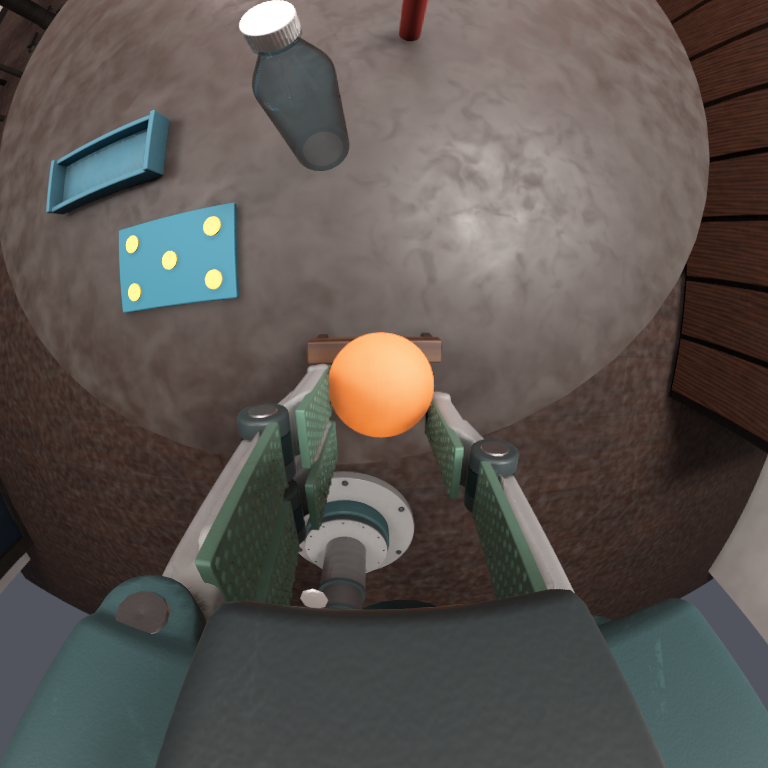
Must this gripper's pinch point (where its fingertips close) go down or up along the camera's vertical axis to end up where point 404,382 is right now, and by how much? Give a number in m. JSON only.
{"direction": "up", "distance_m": 0.025}

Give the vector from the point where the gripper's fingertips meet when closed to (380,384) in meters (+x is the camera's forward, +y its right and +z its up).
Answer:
(-0.003, 0.000, 0.024)

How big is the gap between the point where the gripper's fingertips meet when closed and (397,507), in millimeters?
1196

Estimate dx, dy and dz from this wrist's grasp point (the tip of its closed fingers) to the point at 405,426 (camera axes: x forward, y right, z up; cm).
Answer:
(0.3, 1.3, 0.2)

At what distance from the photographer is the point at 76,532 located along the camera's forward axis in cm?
142.8

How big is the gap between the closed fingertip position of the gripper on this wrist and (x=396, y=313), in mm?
179

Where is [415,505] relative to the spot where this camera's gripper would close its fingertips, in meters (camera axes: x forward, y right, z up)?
(1.154, 0.133, -0.482)

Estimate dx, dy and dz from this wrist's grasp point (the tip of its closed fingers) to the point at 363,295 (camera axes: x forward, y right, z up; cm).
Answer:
(14.5, -1.8, 11.1)

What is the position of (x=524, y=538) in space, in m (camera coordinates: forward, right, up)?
(0.078, 0.038, -0.042)

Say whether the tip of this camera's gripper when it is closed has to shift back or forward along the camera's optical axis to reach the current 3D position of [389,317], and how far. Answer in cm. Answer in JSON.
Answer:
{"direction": "forward", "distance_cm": 15.2}

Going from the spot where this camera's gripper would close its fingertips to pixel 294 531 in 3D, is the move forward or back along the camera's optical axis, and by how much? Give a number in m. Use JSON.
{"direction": "back", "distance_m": 0.051}

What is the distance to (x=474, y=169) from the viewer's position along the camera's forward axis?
0.280 meters

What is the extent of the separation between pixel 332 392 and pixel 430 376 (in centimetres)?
5.2

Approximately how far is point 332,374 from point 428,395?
5.2 cm

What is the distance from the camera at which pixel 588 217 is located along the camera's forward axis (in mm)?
294

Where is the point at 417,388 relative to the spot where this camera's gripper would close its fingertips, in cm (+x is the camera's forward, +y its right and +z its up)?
(-0.2, 1.9, 2.2)

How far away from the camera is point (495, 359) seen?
0.342m

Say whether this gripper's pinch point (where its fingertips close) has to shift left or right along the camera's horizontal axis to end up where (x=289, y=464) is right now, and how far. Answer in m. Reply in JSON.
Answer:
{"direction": "left", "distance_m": 0.034}

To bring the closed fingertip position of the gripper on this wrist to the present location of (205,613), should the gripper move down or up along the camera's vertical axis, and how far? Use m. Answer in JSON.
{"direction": "down", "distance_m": 0.018}

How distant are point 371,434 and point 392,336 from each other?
0.175 feet
